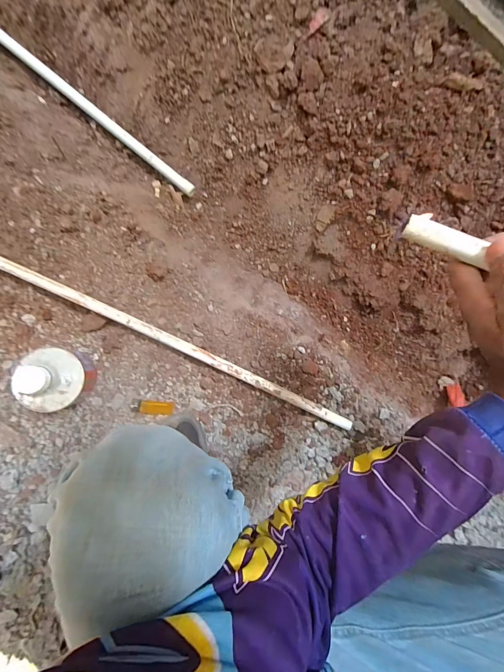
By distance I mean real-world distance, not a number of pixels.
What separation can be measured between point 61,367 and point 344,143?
0.646m

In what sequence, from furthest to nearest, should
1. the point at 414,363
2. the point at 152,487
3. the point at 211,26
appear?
the point at 414,363 > the point at 211,26 > the point at 152,487

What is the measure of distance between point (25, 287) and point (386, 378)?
0.800 m

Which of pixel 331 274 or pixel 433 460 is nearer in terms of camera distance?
pixel 433 460

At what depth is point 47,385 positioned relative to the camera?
48.4 centimetres

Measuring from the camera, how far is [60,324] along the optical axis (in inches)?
22.32

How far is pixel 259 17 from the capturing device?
22.56 inches

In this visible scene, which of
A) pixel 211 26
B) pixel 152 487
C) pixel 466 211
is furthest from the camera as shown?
pixel 466 211

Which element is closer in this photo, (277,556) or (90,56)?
(277,556)

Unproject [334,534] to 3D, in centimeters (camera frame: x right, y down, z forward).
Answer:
(6.6, 15.8, 24.9)

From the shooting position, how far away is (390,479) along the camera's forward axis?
0.825 ft

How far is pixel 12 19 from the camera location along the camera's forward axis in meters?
0.628

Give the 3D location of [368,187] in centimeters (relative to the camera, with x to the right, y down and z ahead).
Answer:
(23.3, -29.8, 62.6)

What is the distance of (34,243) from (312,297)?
22.76 inches

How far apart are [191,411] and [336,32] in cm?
77.4

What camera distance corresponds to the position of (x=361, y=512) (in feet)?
0.814

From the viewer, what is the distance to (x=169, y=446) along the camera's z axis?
0.725 feet

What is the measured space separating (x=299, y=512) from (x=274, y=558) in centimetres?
5.6

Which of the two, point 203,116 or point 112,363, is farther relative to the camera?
point 203,116

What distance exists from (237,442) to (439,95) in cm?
75.5

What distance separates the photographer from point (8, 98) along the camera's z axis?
581 millimetres

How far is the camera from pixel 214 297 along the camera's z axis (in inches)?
23.55

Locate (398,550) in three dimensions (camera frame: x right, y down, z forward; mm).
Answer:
(112, 163, 238)
